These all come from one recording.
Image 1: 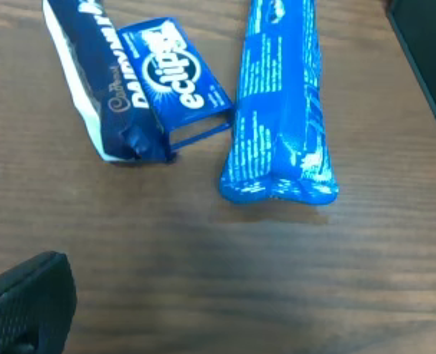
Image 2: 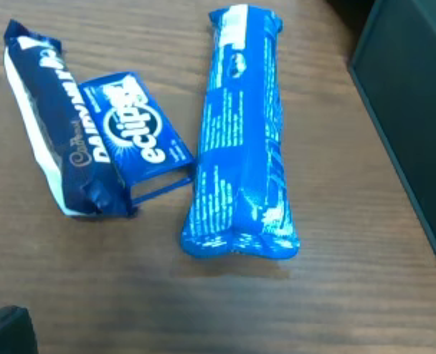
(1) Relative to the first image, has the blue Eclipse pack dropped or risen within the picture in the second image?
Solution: Dropped
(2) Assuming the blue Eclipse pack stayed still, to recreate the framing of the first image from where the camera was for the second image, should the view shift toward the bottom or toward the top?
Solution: Toward the bottom
